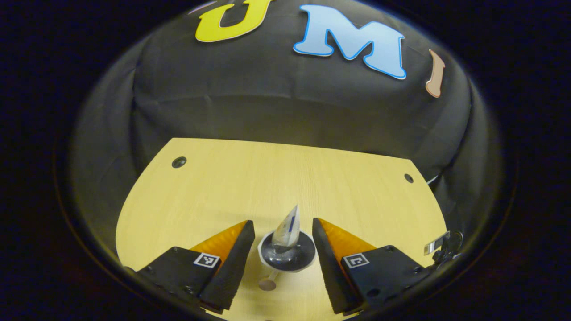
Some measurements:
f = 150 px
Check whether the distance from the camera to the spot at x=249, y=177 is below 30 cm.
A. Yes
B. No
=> B. No
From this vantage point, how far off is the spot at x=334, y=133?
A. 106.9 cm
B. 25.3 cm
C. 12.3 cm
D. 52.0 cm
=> D. 52.0 cm
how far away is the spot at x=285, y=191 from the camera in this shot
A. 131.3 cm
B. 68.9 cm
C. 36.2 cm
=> C. 36.2 cm
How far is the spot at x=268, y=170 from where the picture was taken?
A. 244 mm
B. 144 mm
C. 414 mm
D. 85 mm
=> C. 414 mm
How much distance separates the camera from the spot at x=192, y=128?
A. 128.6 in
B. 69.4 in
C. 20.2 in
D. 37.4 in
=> C. 20.2 in
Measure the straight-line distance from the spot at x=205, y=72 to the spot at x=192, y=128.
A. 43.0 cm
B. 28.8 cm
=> B. 28.8 cm
